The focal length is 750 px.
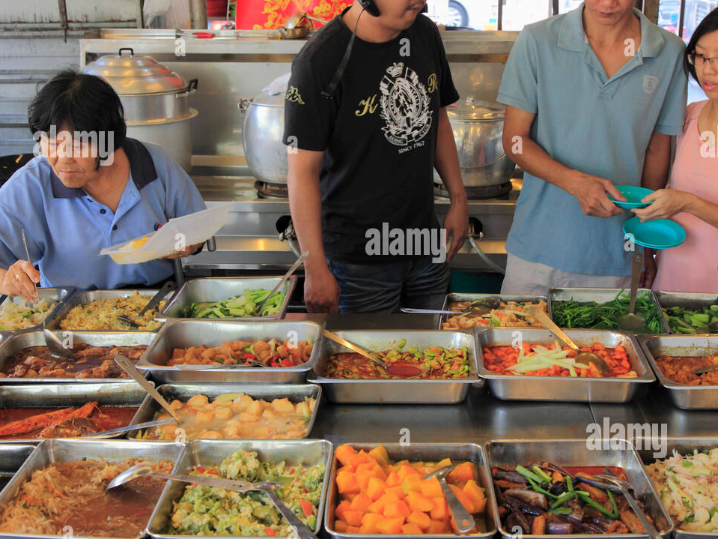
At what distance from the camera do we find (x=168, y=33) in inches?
171

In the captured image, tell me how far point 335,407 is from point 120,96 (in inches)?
89.5

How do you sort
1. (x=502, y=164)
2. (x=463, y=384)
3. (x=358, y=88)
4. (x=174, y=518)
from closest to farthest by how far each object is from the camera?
1. (x=174, y=518)
2. (x=463, y=384)
3. (x=358, y=88)
4. (x=502, y=164)

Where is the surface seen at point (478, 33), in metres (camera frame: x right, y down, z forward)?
(0.66, -1.31, 4.12)

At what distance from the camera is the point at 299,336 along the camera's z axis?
2.26 meters

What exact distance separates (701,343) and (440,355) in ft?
2.46

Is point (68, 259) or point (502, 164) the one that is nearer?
point (68, 259)

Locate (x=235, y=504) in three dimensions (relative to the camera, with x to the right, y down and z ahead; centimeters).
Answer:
(-25, 48, 154)

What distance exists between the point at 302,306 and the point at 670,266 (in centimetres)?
162

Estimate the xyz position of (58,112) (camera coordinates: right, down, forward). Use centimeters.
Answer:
(-92, -48, 238)

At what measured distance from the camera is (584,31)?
8.75ft

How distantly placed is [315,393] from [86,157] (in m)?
1.15

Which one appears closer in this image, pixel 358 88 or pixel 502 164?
pixel 358 88

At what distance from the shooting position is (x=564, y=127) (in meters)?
2.71

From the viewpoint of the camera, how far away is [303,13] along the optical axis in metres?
4.30

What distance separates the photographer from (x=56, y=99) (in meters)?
2.38

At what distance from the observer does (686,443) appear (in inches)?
66.1

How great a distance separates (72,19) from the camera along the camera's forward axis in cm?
523

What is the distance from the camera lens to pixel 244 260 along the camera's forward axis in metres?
3.80

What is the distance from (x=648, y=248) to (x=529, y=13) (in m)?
6.43

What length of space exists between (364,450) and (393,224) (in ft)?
4.04

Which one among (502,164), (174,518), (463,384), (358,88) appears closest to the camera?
(174,518)

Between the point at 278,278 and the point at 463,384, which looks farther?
the point at 278,278
